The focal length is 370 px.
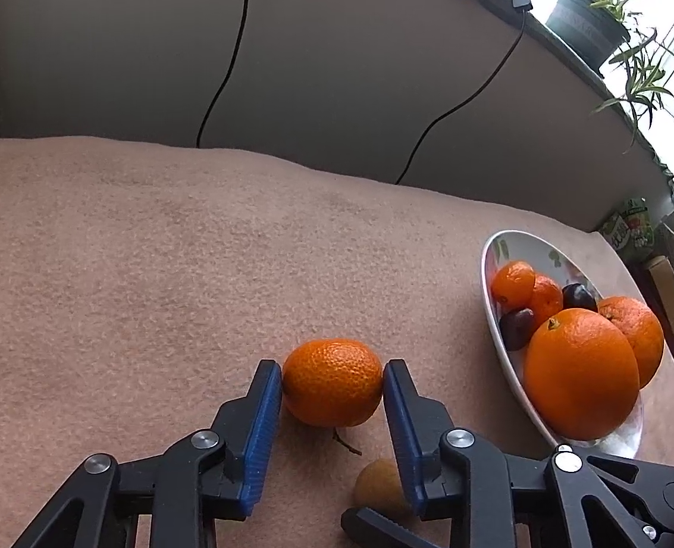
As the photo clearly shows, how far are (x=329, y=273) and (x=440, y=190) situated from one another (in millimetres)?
368

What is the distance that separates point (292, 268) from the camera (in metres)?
0.176

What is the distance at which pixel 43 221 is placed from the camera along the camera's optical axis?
0.129 m

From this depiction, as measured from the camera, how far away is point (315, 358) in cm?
11.7

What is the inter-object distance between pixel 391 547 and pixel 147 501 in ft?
0.249

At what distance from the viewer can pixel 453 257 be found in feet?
0.785

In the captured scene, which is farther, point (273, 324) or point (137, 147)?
point (137, 147)

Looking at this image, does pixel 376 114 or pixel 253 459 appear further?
pixel 376 114

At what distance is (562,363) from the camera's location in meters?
0.148

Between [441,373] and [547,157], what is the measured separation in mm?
503

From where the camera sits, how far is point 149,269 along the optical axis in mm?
142

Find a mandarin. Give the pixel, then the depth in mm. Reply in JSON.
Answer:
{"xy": [333, 382], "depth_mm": 113}

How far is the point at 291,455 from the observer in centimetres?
12.2

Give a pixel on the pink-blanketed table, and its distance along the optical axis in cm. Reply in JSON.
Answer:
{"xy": [101, 268], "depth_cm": 13.2}

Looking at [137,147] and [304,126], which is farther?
[304,126]

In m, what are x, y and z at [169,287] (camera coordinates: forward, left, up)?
(0.141, 0.070, -0.006)

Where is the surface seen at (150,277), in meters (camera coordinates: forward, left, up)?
(0.140, 0.079, -0.001)

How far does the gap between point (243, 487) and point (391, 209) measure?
0.673 ft

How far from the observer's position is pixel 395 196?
0.256 m
